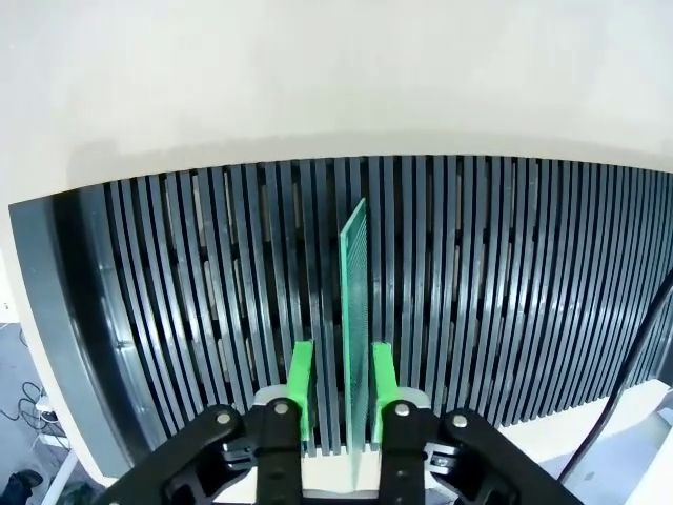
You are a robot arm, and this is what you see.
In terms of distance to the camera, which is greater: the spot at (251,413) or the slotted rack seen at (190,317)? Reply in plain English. The slotted rack seen at (190,317) sits farther back.
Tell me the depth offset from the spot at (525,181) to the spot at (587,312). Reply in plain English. 3.1 cm farther.
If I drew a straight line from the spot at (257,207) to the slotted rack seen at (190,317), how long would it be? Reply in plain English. Around 6.7 cm, point to point.
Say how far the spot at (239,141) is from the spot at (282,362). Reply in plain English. Somewhere around 12.0 cm.
